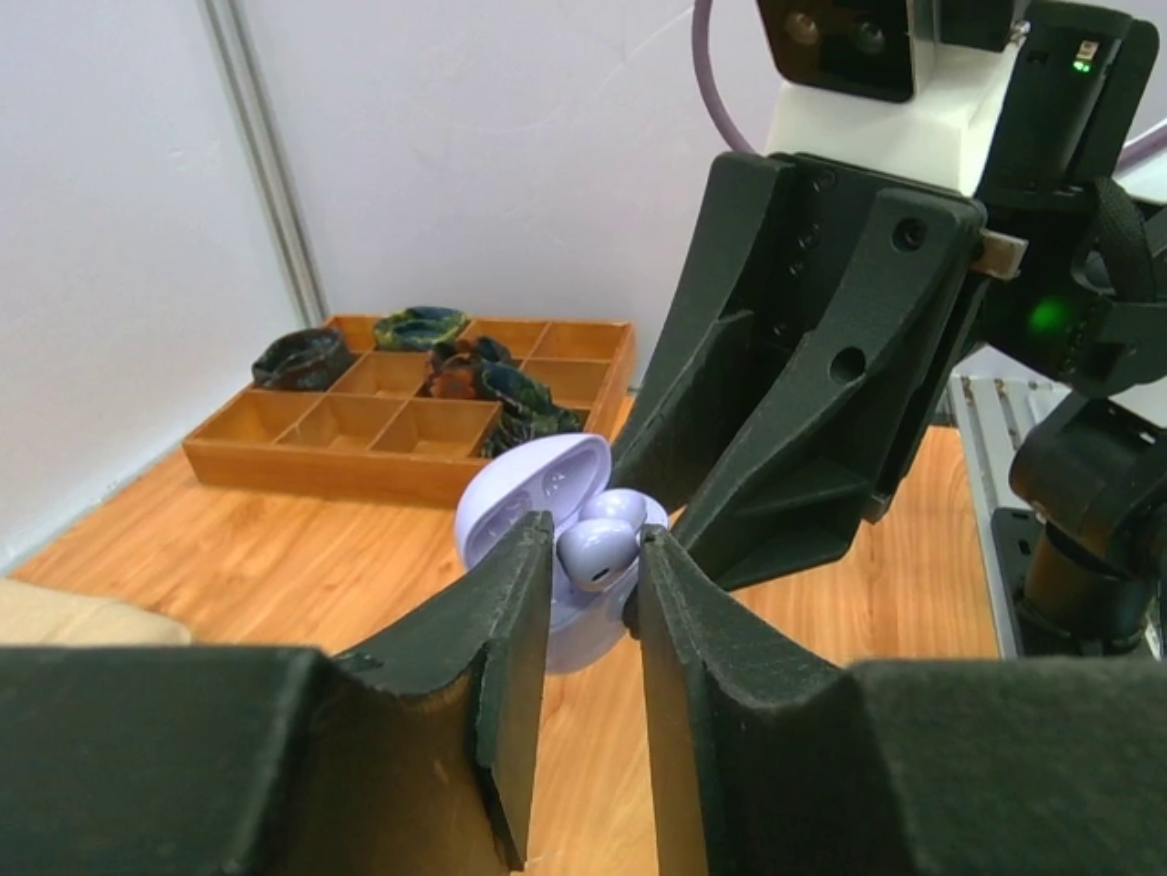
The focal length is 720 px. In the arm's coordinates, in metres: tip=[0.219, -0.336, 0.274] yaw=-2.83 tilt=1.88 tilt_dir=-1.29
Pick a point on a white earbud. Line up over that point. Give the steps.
White earbud: at (597, 552)
Where the gripper would land: (591, 538)
Error right in the picture ~ 0.001 m
Error up in the picture ~ -0.003 m
Picture right, in the arm's axes = (cos(yaw), sin(yaw)) = (cos(-2.83), sin(-2.83)) = (-0.952, -0.307)
Picture up, in the arm's axes = (-sin(yaw), cos(yaw)) = (0.307, -0.952)
Move = error right * picture right + error up * picture up = 0.001 * (-0.952, -0.307) + (-0.003) * (0.307, -0.952) = (-0.002, 0.003) m
Target = tip + move = (0.219, -0.336) + (-0.002, 0.003) = (0.217, -0.333) m
Length of the move = sqrt((-0.002)**2 + 0.003**2) = 0.004 m
Lined up before moving (within 0.02 m)? 0.004 < 0.02, so yes
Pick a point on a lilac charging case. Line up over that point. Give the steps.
Lilac charging case: at (557, 473)
Where the gripper would land: (591, 538)
Error right in the picture ~ -0.007 m
Error up in the picture ~ 0.019 m
Picture right, in the arm's axes = (cos(yaw), sin(yaw)) = (cos(-2.83), sin(-2.83)) = (-0.952, -0.307)
Picture up, in the arm's axes = (-sin(yaw), cos(yaw)) = (0.307, -0.952)
Move = error right * picture right + error up * picture up = -0.007 * (-0.952, -0.307) + 0.019 * (0.307, -0.952) = (0.012, -0.016) m
Target = tip + move = (0.219, -0.336) + (0.012, -0.016) = (0.231, -0.352) m
Length of the move = sqrt(0.012**2 + (-0.016)**2) = 0.02000 m
Lined up before moving (within 0.02 m)? 0.02000 >= 0.02, so no
